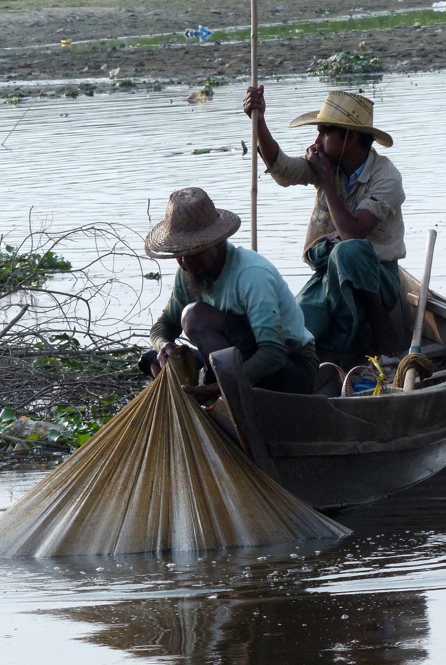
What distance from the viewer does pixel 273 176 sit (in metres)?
9.87

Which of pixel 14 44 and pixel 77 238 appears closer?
pixel 77 238

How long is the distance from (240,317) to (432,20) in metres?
57.2

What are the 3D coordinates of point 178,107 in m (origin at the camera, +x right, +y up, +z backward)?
(-0.80, 4.07, -36.47)

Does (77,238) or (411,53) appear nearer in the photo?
(77,238)

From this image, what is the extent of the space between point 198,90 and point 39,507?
117 feet

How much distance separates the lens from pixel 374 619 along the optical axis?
5.47 meters

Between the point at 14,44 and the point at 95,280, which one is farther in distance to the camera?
the point at 14,44

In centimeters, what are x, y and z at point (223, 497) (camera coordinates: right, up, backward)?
(0, -53, -649)

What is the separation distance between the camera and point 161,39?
2443 inches

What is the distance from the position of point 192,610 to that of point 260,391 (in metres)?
1.10

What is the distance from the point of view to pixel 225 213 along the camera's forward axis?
285 inches

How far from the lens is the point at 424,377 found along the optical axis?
334 inches

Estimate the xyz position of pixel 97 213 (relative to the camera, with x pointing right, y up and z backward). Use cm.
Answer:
(-119, 113, -1911)

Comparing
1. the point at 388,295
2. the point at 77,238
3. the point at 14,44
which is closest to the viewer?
the point at 388,295

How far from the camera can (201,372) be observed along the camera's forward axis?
745cm

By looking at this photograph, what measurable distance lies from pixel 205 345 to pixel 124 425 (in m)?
0.43

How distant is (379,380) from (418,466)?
17.8 inches

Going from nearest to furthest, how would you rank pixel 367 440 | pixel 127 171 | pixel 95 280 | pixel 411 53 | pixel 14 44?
pixel 367 440 < pixel 95 280 < pixel 127 171 < pixel 411 53 < pixel 14 44

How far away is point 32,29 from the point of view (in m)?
63.9

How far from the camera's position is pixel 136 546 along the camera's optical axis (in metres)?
6.47

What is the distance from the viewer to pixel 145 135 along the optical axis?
96.9ft

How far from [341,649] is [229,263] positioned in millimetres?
2317
